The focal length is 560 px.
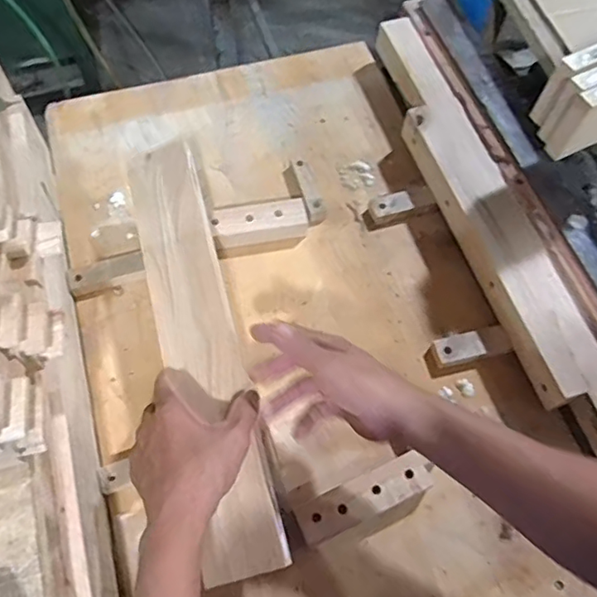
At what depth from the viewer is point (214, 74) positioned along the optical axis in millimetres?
829

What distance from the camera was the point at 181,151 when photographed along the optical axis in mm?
633

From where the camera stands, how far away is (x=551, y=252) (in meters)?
0.641

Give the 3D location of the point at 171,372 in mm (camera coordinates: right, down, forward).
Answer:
(-126, 73, 552)

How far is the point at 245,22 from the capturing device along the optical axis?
1.945 m

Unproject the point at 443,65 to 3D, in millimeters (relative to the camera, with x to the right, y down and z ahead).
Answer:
(196, -314, 756)

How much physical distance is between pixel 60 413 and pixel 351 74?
0.630 metres

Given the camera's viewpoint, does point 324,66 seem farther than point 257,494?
Yes

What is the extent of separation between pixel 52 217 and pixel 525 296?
1.819 feet

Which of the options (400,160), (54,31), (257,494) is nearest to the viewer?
(257,494)

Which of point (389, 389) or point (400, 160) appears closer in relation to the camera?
point (389, 389)

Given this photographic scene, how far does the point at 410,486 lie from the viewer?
0.551 m

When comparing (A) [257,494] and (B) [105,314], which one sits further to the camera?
(B) [105,314]

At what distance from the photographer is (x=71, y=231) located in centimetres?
70.5

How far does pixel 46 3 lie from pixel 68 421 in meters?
1.480

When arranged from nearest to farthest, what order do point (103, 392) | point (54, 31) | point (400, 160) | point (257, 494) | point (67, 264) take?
point (257, 494), point (103, 392), point (67, 264), point (400, 160), point (54, 31)

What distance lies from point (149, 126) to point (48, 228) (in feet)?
1.064

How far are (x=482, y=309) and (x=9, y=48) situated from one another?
1.599 meters

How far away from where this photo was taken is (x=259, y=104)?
0.814 meters

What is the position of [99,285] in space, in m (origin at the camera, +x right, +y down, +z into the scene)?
(-0.235, -0.016, 0.655)

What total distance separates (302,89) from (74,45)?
116.8 centimetres

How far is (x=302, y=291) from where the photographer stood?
2.241 feet

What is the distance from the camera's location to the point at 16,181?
23.93 inches
